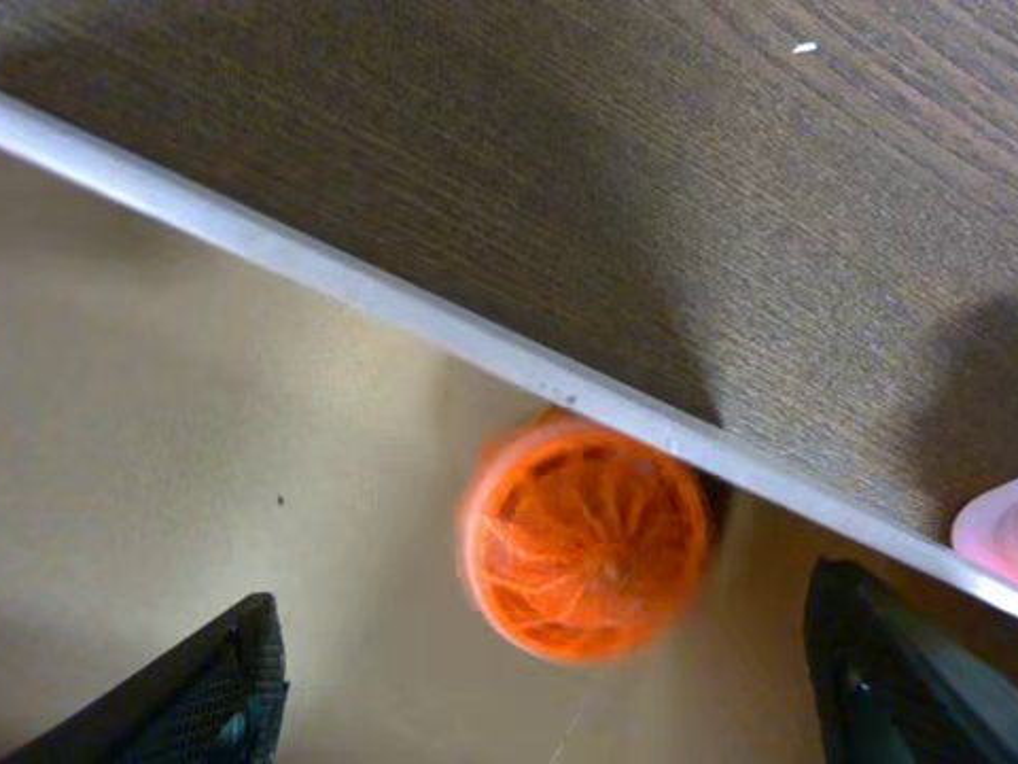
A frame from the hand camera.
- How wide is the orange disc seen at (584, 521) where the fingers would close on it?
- 2.0 inches
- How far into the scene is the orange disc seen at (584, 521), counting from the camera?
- 5.5 inches
